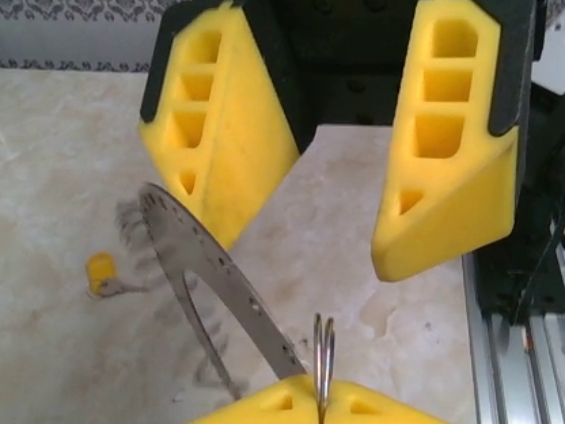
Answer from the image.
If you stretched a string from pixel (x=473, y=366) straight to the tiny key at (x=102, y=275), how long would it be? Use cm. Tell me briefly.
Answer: The vector from pixel (x=473, y=366) to the tiny key at (x=102, y=275) has a length of 32.0 centimetres.
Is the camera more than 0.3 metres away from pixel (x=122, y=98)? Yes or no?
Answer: yes
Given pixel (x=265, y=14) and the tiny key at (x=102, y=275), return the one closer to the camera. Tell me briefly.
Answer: Of the tiny key at (x=102, y=275) and pixel (x=265, y=14), the one nearer the lens is pixel (x=265, y=14).
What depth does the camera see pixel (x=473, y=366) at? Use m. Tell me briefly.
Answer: The distance between the lens and pixel (x=473, y=366) is 0.395 metres.
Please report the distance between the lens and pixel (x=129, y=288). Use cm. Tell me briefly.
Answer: From where the picture was taken, pixel (x=129, y=288) is about 47.0 centimetres away.
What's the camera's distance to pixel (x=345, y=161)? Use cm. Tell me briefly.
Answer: The distance between the lens and pixel (x=345, y=161) is 57.1 centimetres.
